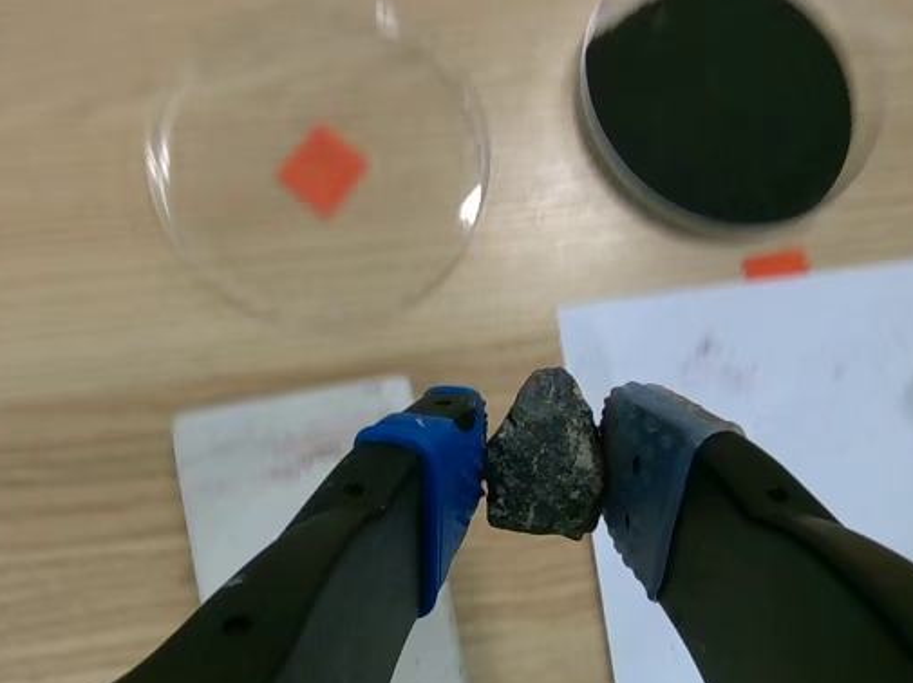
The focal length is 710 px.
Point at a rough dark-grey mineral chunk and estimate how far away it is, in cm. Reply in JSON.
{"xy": [545, 454], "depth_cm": 12.6}
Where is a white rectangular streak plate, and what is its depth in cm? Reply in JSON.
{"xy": [286, 468], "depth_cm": 17.5}
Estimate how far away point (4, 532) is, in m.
0.179
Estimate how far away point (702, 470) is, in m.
0.104
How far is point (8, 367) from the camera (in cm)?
18.1
